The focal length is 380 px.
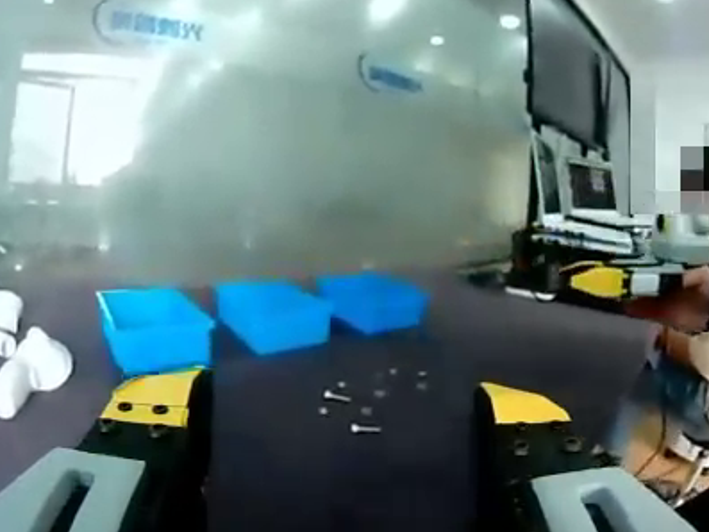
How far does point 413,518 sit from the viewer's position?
20.9 cm

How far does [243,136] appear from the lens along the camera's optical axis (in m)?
0.732

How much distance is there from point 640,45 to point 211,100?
3489mm

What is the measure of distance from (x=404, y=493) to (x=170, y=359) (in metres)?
0.278

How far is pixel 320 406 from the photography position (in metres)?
0.350

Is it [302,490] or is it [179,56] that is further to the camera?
[179,56]

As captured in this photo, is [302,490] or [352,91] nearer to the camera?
[302,490]

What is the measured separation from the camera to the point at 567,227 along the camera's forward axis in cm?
83.0

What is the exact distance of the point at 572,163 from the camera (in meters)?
1.312

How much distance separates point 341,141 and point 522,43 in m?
1.109

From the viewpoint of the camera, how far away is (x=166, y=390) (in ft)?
0.308

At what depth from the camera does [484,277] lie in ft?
3.030

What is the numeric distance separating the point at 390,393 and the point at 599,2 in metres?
2.838

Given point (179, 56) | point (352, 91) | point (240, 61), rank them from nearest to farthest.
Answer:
point (179, 56) → point (240, 61) → point (352, 91)

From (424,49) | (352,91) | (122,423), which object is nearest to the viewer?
(122,423)

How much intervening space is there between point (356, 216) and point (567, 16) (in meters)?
0.878

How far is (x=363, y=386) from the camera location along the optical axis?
0.393 metres

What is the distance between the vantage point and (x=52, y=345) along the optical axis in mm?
287

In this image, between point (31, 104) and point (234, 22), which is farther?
point (234, 22)

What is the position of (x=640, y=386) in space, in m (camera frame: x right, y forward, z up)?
(0.349, 0.352, -0.162)

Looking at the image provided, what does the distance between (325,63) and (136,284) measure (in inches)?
25.77

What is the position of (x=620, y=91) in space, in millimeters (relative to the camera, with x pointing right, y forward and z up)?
(2538, 2631, 1521)

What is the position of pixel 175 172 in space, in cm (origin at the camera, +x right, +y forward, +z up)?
(-34.8, 66.3, 17.5)
